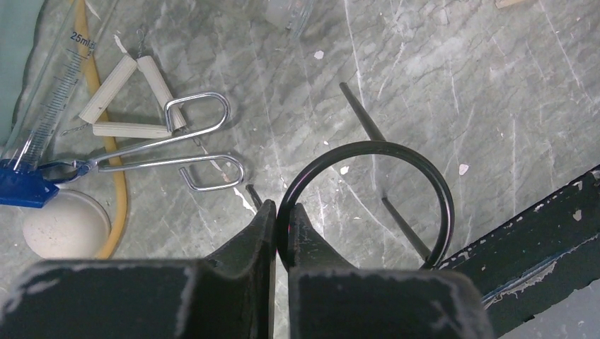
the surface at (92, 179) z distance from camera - 245 millimetres.
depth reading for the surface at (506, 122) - 260 millimetres.
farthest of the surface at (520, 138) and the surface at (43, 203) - The surface at (520, 138).
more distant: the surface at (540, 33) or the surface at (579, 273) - The surface at (579, 273).
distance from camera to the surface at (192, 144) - 244 millimetres.
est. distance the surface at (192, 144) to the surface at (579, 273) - 392 millimetres.
